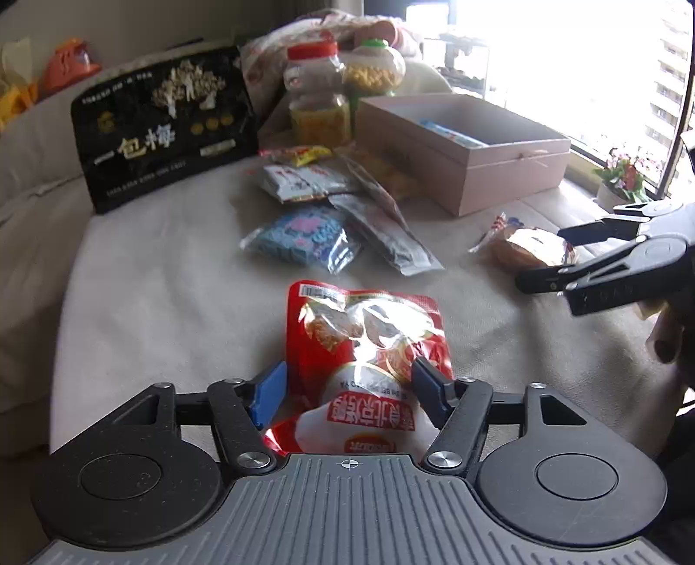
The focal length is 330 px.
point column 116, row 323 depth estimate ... 20.2 centimeters.
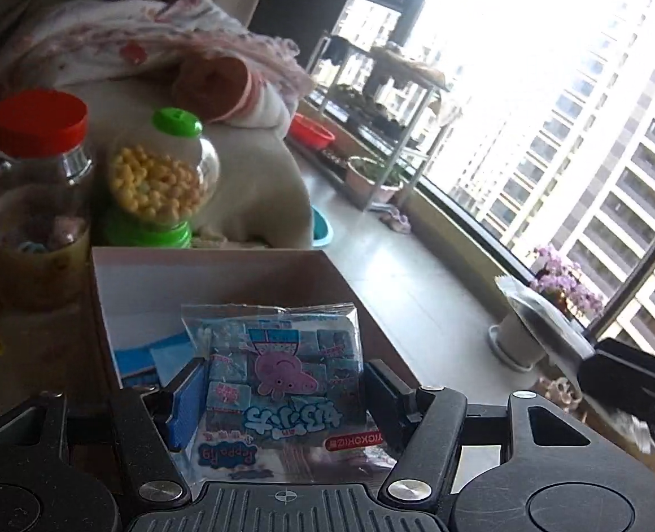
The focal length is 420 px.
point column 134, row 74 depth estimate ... 33.7 centimeters.
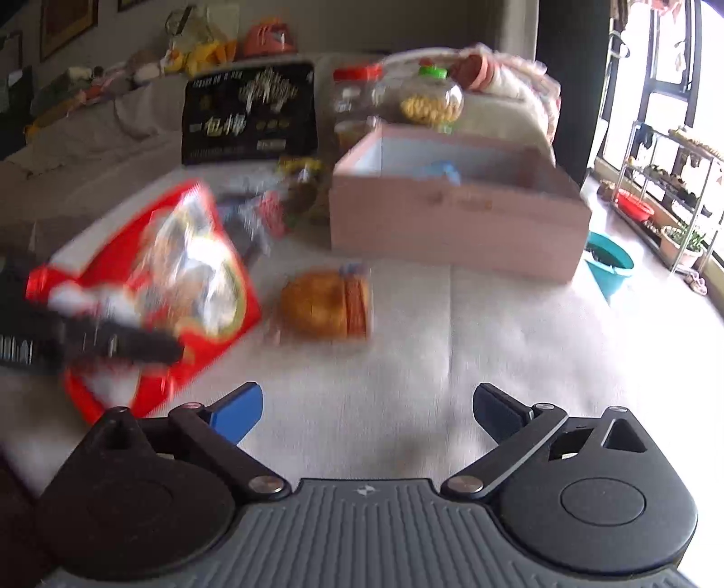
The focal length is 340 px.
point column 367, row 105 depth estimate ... 38.4 centimeters.
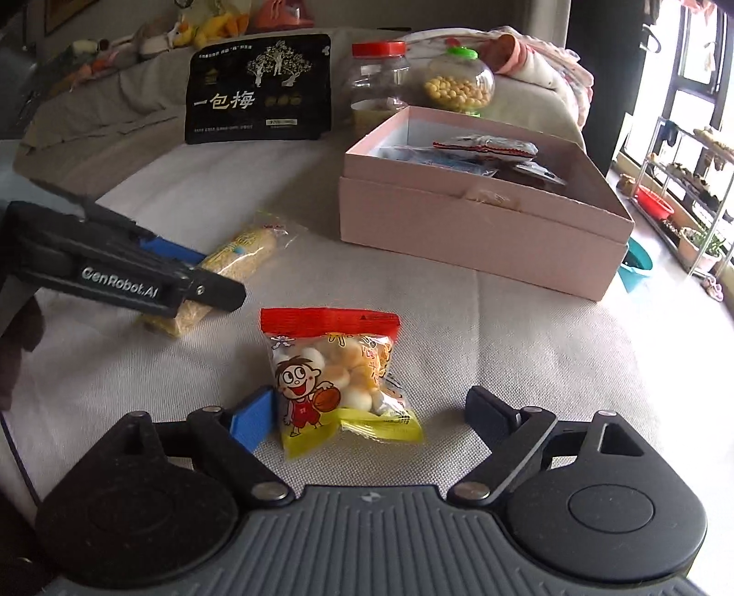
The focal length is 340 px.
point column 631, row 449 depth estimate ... 6.3 centimeters.
